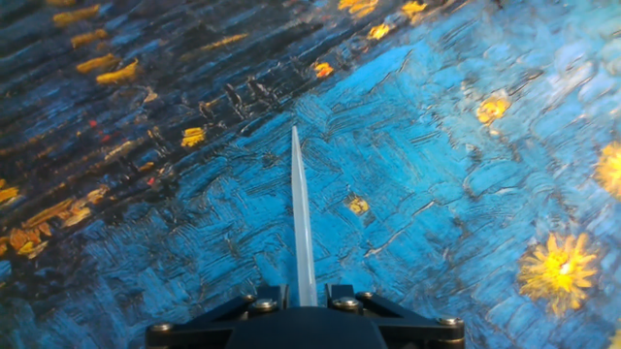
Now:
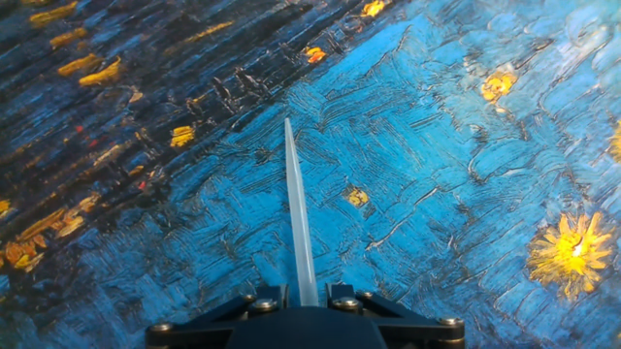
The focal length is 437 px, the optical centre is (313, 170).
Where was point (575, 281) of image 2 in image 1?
[563, 298]
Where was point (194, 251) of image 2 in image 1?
[198, 248]
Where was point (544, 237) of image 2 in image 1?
[533, 254]
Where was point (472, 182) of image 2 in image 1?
[466, 198]
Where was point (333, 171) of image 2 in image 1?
[336, 179]
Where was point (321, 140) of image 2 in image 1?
[326, 148]
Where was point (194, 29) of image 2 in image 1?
[210, 38]
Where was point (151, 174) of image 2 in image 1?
[161, 170]
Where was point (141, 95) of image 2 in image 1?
[155, 96]
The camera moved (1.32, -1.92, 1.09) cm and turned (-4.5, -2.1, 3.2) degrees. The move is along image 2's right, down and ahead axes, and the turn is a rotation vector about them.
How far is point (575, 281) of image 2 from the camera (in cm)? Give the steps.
Same point in image 1: (563, 298)
Lens distortion: small
Corrected for the turn = (563, 298) rotated by (4.5, 2.1, -3.2) degrees = (586, 249)
Disparity in y = 249 - 281 = -32 px
Pixels from centre = 249 - 170 = 79 px
Depth = (focal length · move down - pixels from centre · move ahead) / disparity = (437 · (-1.92) - 79 · 1.09) / (-32) = (-839.04 - 86.11) / (-32) = -925.15 / (-32) = 28.9 cm
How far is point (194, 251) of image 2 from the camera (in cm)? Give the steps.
Same point in image 1: (198, 248)
Lens distortion: small
Corrected for the turn = (198, 248) rotated by (4.5, 2.1, -3.2) degrees = (220, 218)
Disparity in y = 218 - 251 = -33 px
Pixels from centre = 218 - 170 = 48 px
Depth = (focal length · move down - pixels from centre · move ahead) / disparity = (437 · (-1.92) - 48 · 1.09) / (-33) = (-839.04 - 52.32) / (-33) = -891.36 / (-33) = 27.0 cm
